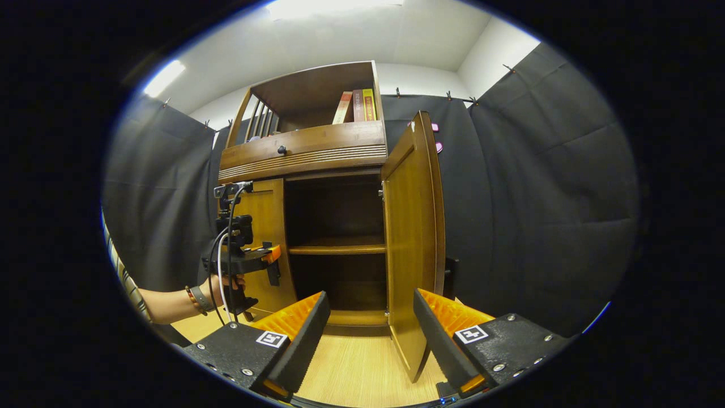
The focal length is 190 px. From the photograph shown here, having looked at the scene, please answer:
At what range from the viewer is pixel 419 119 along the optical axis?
16.4 cm

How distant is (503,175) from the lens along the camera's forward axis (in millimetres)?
793

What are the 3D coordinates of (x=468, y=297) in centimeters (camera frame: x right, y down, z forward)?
(63.2, 61.5, 83.5)

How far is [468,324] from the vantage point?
0.070 meters

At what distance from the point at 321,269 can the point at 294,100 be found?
1.035m

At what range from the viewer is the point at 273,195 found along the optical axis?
0.471 metres

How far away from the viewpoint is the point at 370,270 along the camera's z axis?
822 mm

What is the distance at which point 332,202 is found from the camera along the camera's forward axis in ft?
2.800

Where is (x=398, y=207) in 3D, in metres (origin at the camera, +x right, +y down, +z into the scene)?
(0.059, -0.002, 0.306)

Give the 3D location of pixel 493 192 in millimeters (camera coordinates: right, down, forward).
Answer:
(759, -105, 868)

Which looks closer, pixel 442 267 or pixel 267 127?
pixel 442 267

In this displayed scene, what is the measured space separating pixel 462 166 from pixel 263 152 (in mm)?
989

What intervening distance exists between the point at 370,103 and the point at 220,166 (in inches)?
25.15

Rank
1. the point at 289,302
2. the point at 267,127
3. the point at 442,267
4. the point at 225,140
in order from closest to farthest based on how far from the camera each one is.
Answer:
the point at 442,267, the point at 289,302, the point at 267,127, the point at 225,140

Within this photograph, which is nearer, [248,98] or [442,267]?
[442,267]

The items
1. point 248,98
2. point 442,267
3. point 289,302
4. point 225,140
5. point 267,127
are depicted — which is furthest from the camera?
point 225,140

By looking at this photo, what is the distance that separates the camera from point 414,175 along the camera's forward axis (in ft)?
0.679

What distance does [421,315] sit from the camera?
0.354ft

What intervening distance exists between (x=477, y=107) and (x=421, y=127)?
1267 mm

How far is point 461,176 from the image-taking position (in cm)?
91.0

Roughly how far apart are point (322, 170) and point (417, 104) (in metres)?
0.971

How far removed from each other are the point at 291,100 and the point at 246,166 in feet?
1.947

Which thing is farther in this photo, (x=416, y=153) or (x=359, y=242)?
(x=359, y=242)
